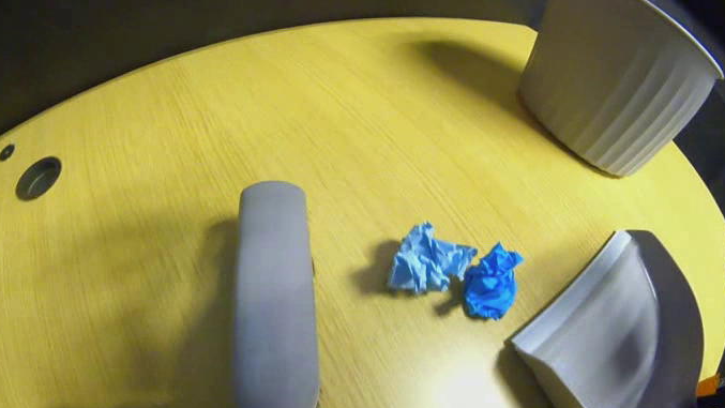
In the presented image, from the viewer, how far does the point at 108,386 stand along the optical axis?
0.131 meters

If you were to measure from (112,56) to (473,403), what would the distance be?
47.9 centimetres

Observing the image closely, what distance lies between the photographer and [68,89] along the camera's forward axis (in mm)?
264

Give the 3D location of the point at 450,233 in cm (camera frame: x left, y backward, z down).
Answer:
(-6.3, -23.8, 2.2)

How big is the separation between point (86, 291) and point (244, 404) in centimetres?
15.7

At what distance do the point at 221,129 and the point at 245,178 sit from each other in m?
0.068

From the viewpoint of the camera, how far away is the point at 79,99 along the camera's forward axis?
28.0 centimetres

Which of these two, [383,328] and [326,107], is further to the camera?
[326,107]

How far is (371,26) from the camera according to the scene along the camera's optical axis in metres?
0.437

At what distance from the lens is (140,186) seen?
219 millimetres

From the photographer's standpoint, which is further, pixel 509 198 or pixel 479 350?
pixel 509 198

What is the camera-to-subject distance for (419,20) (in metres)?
0.485

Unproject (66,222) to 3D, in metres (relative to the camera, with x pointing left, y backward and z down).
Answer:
(0.222, -0.190, 0.005)

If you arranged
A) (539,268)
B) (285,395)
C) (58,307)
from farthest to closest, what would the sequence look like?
(539,268) > (58,307) > (285,395)

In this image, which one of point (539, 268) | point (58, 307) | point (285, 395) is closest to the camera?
point (285, 395)

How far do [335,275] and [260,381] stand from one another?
4.17 inches

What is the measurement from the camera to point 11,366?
11.3 cm

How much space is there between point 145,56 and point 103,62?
0.164ft

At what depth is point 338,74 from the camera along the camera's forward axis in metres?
0.337

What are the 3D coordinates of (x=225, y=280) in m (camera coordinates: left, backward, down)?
(0.082, -0.189, 0.051)

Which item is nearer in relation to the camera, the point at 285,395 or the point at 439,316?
the point at 285,395

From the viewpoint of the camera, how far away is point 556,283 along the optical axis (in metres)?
0.233

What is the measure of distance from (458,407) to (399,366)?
5.0 cm
